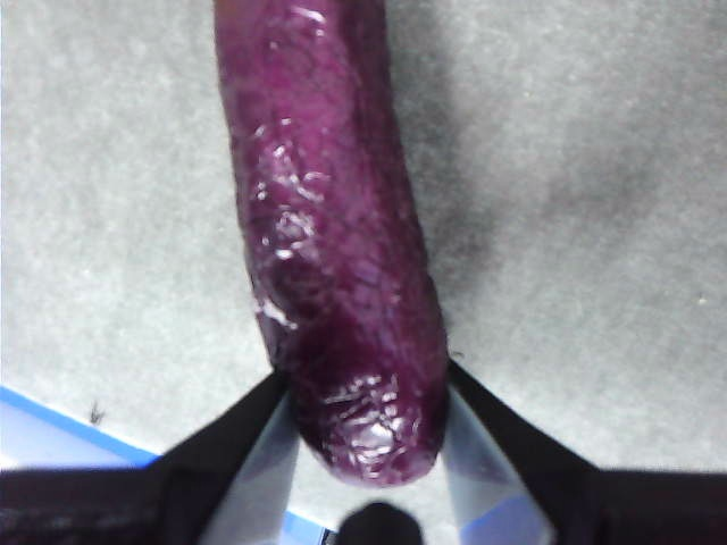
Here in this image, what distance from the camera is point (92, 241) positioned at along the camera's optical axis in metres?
0.149

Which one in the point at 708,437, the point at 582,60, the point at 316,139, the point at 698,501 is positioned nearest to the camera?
the point at 698,501

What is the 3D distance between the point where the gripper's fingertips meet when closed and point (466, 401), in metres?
0.026

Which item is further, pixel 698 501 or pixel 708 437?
pixel 708 437

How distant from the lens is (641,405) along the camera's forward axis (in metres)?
0.134

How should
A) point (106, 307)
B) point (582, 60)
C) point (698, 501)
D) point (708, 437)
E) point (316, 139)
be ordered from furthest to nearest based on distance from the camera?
point (106, 307)
point (708, 437)
point (582, 60)
point (316, 139)
point (698, 501)

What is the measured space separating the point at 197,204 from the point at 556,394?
4.31 inches

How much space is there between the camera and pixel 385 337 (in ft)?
0.319

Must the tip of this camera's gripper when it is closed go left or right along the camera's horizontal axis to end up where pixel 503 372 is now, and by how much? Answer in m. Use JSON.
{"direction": "right", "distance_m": 0.034}

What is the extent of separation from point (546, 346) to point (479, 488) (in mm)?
52

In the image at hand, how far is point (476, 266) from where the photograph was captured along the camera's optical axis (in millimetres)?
131

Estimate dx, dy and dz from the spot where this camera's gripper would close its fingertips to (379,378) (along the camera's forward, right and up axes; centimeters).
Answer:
(-2.5, 0.0, 0.9)

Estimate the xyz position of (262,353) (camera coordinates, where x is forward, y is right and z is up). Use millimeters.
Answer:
(150, -32, -24)

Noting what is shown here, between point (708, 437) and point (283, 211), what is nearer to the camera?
point (283, 211)

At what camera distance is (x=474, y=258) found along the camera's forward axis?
0.131 metres

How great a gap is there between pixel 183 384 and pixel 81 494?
0.355 ft

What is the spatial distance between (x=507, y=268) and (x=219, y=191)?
78mm

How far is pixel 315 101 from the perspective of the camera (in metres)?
0.088

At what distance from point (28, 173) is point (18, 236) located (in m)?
0.020

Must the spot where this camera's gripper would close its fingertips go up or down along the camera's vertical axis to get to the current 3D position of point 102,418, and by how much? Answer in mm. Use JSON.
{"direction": "down", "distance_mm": 18}

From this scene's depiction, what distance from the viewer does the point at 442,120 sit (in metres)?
0.122

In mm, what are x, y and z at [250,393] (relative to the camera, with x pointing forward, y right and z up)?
(106, -25, -25)

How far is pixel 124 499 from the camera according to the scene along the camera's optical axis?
54mm

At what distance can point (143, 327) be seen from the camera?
15.4 centimetres

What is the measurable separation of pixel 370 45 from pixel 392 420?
72 mm

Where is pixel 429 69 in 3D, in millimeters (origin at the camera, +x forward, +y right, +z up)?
(119, 13, 47)
